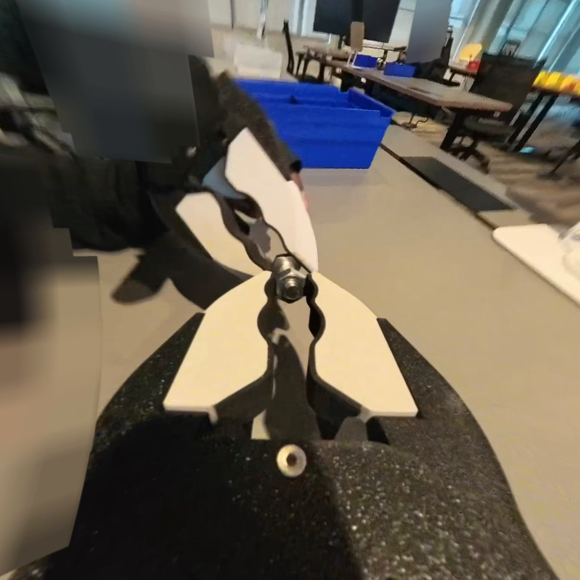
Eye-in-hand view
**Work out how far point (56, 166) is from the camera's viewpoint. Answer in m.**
It's 0.233 m away.

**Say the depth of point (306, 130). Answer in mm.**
Point (306, 130) sits about 427 mm away.

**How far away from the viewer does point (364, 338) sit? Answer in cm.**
Close to 8.2 cm.

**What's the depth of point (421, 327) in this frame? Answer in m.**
I'd say 0.240 m.

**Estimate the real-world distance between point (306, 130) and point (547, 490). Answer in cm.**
My estimate is 51.1 cm.

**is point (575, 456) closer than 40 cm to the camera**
Yep.

